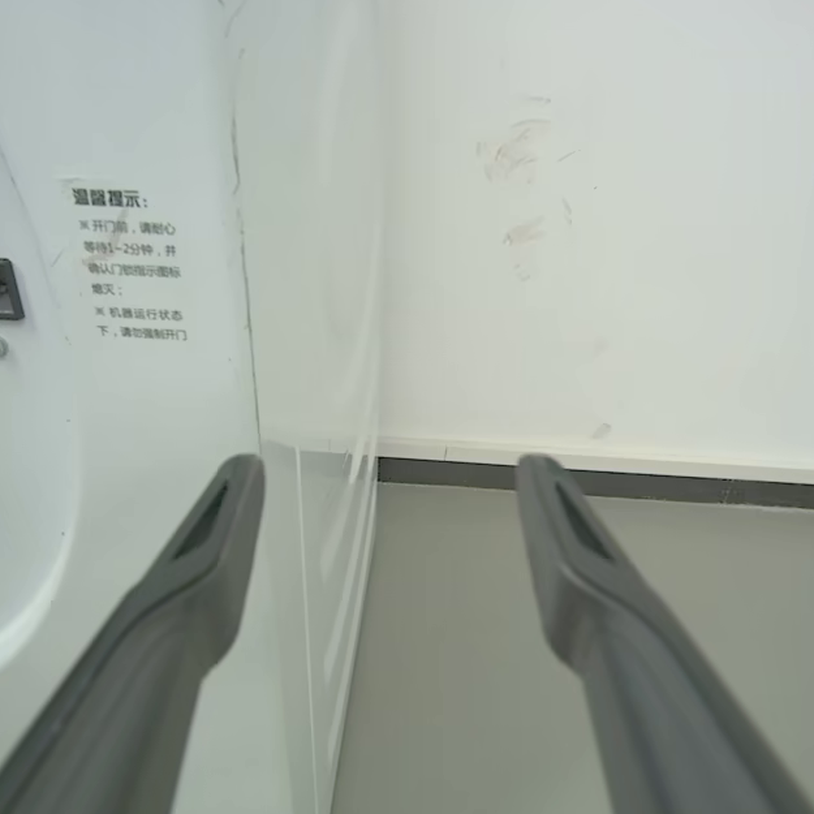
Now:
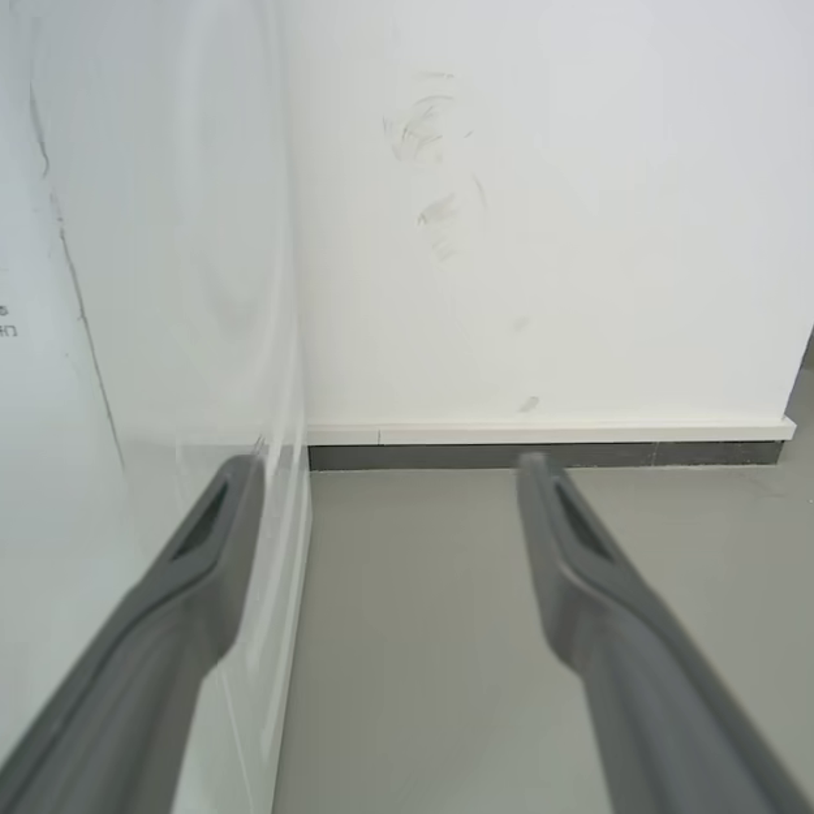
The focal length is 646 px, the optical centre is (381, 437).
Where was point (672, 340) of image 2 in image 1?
[756, 376]
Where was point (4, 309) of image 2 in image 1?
[179, 314]
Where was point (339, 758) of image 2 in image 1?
[396, 771]
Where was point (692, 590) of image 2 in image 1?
[763, 634]
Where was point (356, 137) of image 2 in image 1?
[450, 157]
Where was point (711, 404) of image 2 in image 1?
[792, 444]
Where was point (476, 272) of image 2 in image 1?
[559, 296]
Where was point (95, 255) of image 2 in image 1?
[260, 268]
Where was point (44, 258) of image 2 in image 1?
[223, 268]
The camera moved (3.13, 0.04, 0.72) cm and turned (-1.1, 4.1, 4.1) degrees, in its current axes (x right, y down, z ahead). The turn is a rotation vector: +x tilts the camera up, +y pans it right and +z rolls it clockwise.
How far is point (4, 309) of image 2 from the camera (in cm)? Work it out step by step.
Same point in image 1: (179, 314)
Lens distortion: small
With the camera's turn undone = (179, 314) rotated by (1.1, -4.1, -4.1) degrees = (117, 315)
Shift in x = 117 − 4 = 113 px
Pixels from centre = 117 − 381 = -264 px
Depth = (focal length × move right − pixels from centre × move ahead) ÷ shift = (646 × 3.13 − (-264) × 0.72) ÷ 113 = (2021.98 − (-190.08)) ÷ 113 = 2212.06 ÷ 113 = 19.6 cm
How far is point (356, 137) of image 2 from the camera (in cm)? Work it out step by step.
Same point in image 1: (450, 157)
Lens distortion: small
With the camera's turn undone = (450, 157) rotated by (1.1, -4.1, -4.1) degrees = (383, 141)
Shift in x = 383 − 356 = 27 px
Pixels from centre = 383 − 381 = 2 px
Depth = (focal length × move right − pixels from centre × move ahead) ÷ shift = (646 × 3.13 − 2 × 0.72) ÷ 27 = (2021.98 − 1.44) ÷ 27 = 2020.54 ÷ 27 = 74.8 cm
